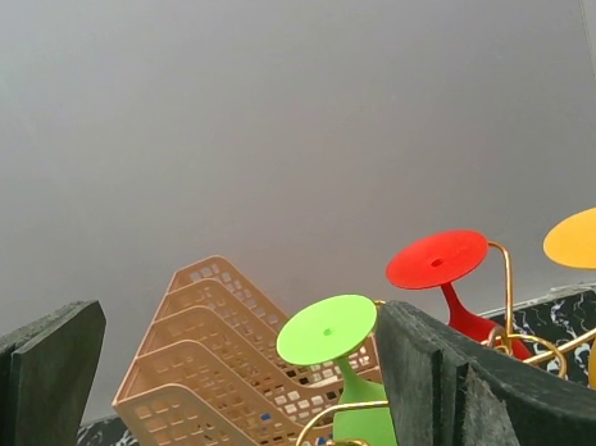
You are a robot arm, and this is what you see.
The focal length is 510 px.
Which of pixel [551, 236] and pixel [533, 390] is at the front, depth-wise?
=> pixel [533, 390]
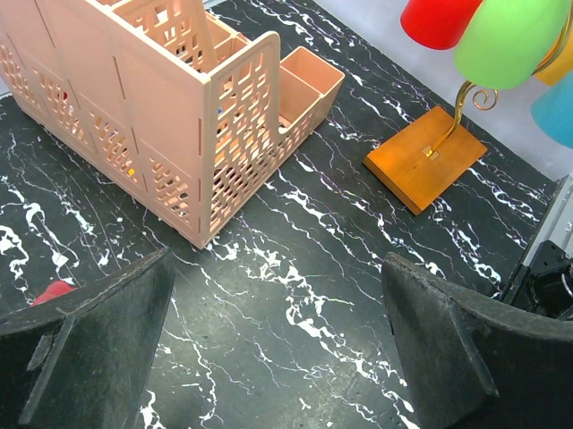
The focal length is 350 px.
Which of pixel [471, 134] and pixel [55, 195] is at the front, depth-wise?
=> pixel [55, 195]
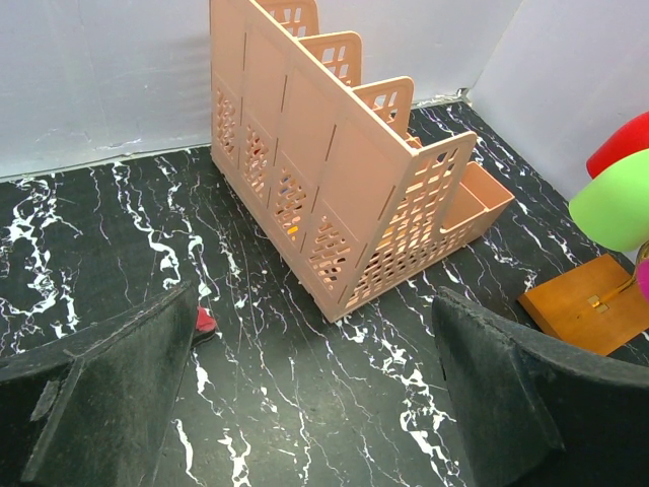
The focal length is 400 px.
Which of pixel [233, 418] and pixel [599, 255] is at the front, depth-wise?
=> pixel [233, 418]
